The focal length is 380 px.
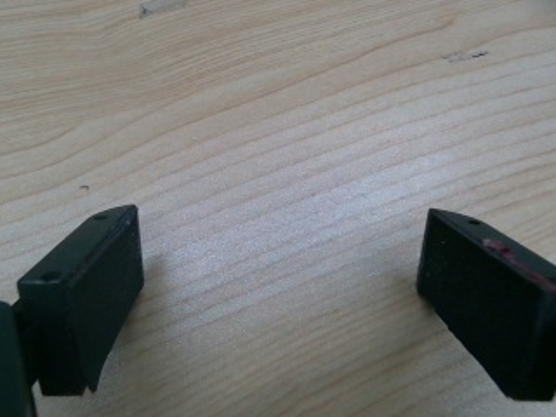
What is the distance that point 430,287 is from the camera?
9.7cm

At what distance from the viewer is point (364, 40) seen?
15.6cm

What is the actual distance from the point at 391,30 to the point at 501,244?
118 mm

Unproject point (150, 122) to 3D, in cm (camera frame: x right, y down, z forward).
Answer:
(-4.5, -3.0, 12.8)

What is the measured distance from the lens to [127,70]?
139 mm

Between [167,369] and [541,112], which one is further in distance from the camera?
[541,112]

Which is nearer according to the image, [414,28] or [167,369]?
[167,369]

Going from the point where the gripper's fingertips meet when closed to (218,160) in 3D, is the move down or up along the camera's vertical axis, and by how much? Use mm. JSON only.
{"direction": "up", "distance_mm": 22}

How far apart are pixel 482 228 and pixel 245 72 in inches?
3.91

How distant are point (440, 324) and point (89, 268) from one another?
89mm

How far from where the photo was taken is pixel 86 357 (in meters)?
0.062

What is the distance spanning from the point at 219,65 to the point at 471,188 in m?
0.099

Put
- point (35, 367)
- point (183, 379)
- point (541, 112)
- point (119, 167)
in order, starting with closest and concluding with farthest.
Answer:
point (35, 367) → point (183, 379) → point (119, 167) → point (541, 112)

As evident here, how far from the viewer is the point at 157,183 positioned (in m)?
0.117

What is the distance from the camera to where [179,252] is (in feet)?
0.352

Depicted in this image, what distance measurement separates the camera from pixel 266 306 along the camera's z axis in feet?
0.336

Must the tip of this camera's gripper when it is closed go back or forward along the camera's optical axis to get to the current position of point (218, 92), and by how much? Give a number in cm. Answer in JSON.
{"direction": "forward", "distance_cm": 2.4}

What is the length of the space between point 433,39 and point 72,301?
16.4 cm

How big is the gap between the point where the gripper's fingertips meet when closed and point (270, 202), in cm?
1.0

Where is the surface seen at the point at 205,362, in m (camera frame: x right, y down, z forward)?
(-0.019, 0.039, 0.095)

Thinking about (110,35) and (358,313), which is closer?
(358,313)

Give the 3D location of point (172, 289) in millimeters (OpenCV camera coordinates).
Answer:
(-29, 22, 102)

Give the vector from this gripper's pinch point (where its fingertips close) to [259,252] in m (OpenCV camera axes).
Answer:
(-0.006, 0.006, -0.003)

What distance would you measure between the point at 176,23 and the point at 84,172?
0.078 meters

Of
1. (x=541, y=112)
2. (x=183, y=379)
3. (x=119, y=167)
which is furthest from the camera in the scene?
(x=541, y=112)

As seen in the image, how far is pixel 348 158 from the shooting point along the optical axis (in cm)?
12.7

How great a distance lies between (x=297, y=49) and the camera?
15.1 cm
